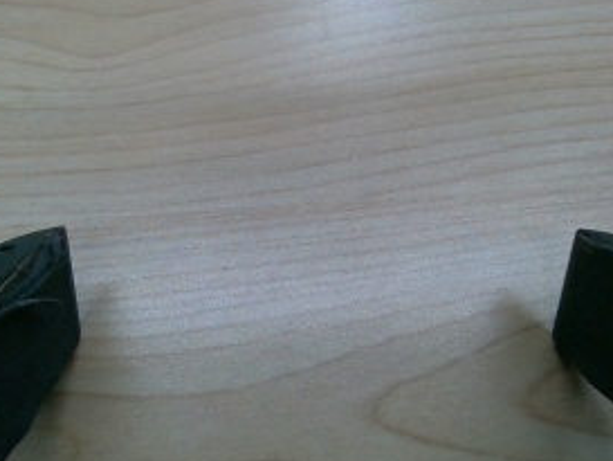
Which is further into the scene, the spot at (x=200, y=457) or the spot at (x=486, y=59)?
Answer:
The spot at (x=486, y=59)
If I'm looking through this camera, how far away is the spot at (x=75, y=246)?
Answer:
9.7 centimetres
How far from the camera would you say the spot at (x=355, y=241) is?
Answer:
10.3 centimetres
Distance from camera to the spot at (x=263, y=102): does it exceed 9 centimetres?
Answer:
Yes
Between the spot at (x=486, y=59) and the spot at (x=355, y=241), what's the distance?
Answer:
6.2 centimetres
Estimate depth: the spot at (x=313, y=93).
Answer:
11.9 centimetres
Measure the straight-line distance from the spot at (x=75, y=246) to the spot at (x=263, y=102).
Answer:
5.4 centimetres
So how far away from us is the spot at (x=79, y=174) in this picture?
Answer:
10.4 centimetres
